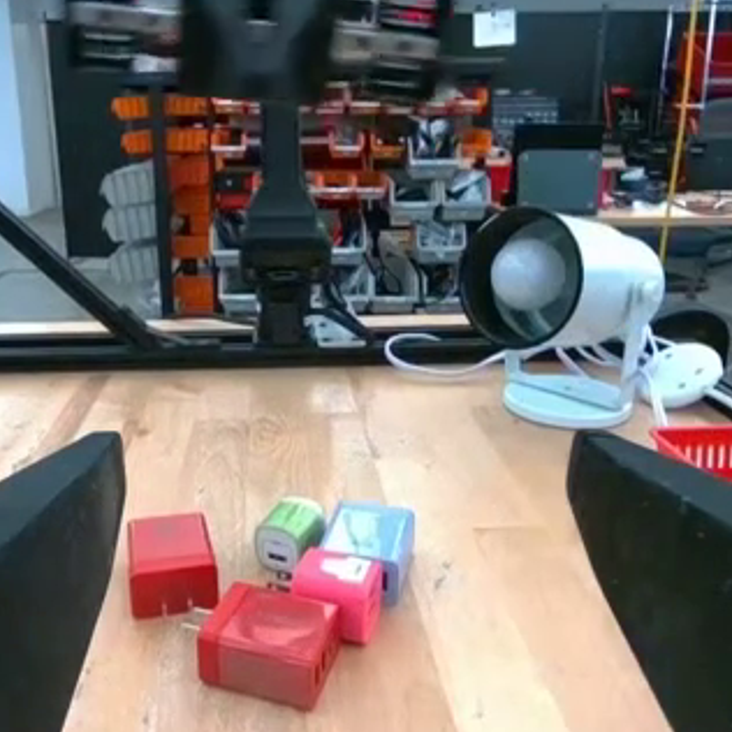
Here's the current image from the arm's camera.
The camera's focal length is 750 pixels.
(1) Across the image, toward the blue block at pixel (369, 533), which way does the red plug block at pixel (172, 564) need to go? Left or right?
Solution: Right
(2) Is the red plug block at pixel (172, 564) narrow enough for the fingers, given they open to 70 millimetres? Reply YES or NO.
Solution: YES
